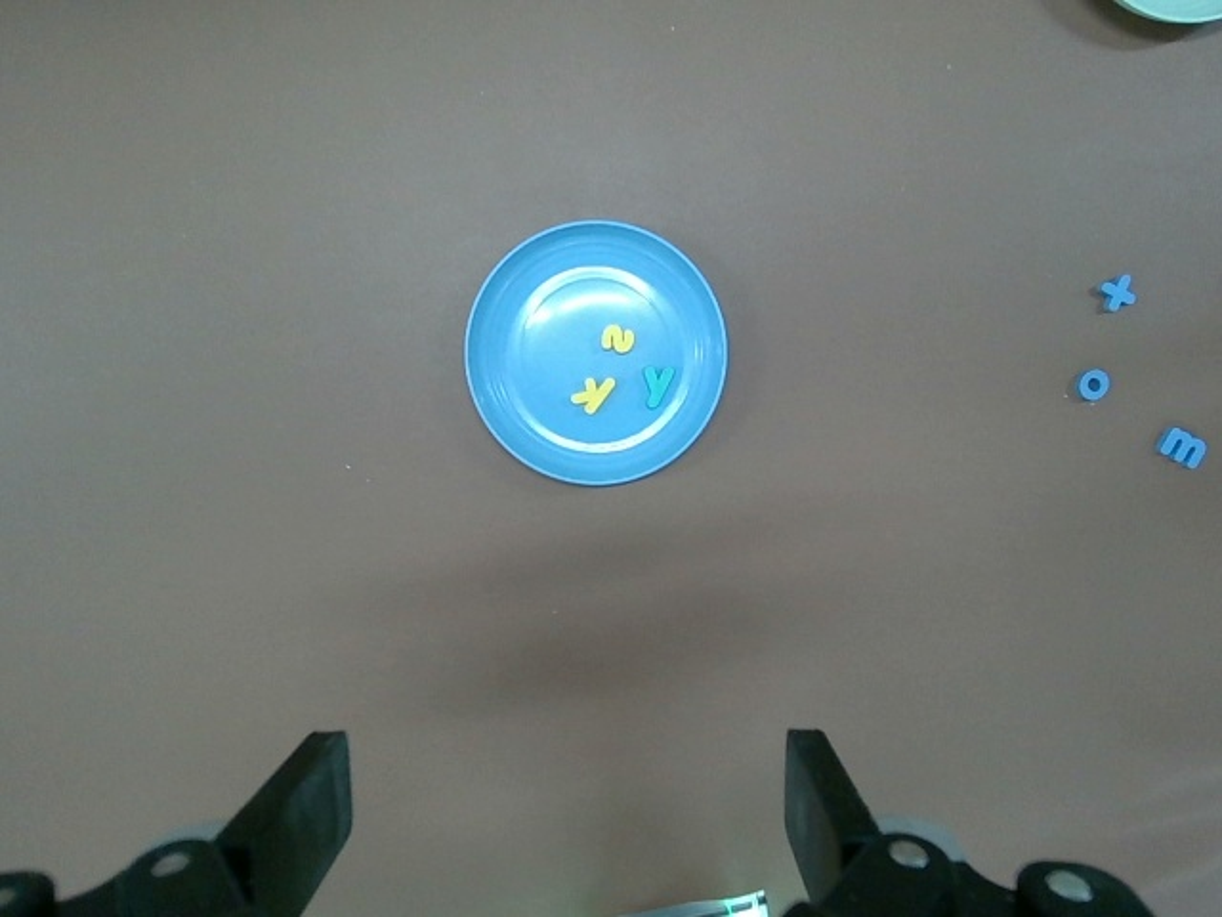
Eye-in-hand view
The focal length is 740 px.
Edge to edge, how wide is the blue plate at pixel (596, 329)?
19.7 centimeters
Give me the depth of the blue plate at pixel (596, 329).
57.2 centimeters
